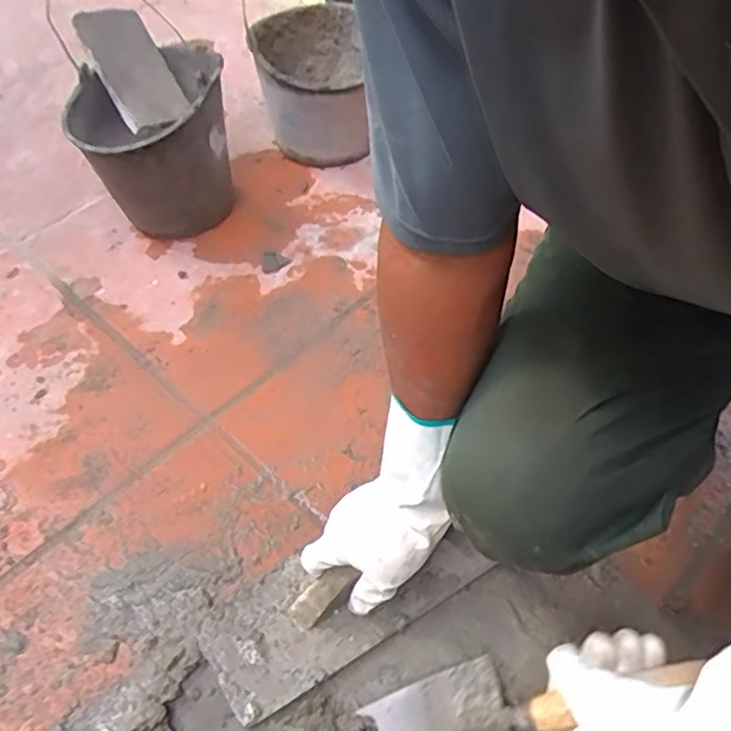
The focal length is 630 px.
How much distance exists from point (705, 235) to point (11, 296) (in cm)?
95.2

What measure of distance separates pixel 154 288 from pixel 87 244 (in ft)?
0.576

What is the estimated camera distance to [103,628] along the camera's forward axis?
0.618 m

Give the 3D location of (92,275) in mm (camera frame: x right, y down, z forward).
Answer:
(-414, -136, 960)

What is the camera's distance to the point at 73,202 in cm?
108.0

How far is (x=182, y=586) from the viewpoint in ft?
2.098

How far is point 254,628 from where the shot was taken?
22.98 inches

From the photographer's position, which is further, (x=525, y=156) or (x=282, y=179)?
(x=282, y=179)

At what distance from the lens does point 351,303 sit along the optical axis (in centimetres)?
88.7

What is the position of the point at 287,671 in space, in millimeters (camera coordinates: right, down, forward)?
(-70, 273, 561)

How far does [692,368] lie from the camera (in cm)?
42.2

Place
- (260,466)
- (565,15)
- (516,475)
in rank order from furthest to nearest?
(260,466)
(516,475)
(565,15)

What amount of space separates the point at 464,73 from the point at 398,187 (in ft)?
0.295

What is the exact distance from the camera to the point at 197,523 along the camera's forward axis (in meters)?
0.684

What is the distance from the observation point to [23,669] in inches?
23.58

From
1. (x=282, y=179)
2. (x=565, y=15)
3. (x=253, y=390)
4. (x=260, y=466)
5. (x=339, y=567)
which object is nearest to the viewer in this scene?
(x=565, y=15)

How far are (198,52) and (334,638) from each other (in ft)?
2.810

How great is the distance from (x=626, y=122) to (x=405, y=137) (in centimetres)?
11.0

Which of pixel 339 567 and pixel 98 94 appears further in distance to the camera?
pixel 98 94

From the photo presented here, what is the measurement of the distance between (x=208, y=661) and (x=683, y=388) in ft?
1.503

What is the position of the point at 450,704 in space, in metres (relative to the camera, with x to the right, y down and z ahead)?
(0.071, 0.282, 0.523)

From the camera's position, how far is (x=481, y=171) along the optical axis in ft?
1.055
